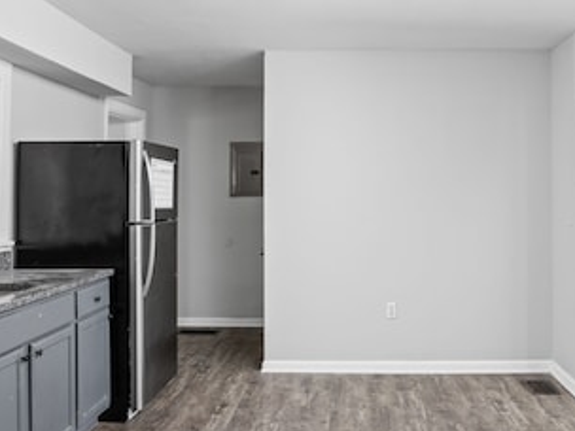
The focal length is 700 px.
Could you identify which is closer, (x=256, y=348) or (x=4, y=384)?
(x=4, y=384)

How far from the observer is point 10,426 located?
3.04 m

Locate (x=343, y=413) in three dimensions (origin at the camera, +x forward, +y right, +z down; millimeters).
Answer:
(4264, 350, 1211)

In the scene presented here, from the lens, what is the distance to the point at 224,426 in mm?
4085

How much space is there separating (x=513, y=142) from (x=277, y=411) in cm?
259

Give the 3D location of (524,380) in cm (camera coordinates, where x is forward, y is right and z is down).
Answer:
(487, 171, 119)

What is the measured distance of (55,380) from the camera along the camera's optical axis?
3.48 m

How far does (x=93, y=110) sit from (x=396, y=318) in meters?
2.82

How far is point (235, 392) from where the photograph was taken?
4.79 metres

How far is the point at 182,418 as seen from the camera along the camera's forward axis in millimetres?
4235

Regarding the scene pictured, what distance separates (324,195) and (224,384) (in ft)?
5.04

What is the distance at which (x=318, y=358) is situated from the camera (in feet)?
17.2

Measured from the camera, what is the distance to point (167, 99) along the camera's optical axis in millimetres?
7100

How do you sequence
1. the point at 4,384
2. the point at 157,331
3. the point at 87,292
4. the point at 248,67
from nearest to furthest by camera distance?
the point at 4,384
the point at 87,292
the point at 157,331
the point at 248,67

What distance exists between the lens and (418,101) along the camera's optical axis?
5.14m

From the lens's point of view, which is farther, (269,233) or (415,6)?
(269,233)

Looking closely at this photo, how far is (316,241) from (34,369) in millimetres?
2434

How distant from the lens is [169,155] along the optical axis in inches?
189

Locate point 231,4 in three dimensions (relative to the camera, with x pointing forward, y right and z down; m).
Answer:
(4.03, -0.31, -1.21)

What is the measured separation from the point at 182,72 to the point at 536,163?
3144 mm

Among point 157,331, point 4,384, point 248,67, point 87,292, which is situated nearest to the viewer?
point 4,384

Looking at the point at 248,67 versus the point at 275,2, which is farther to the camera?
the point at 248,67

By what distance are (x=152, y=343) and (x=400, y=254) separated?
1.89m
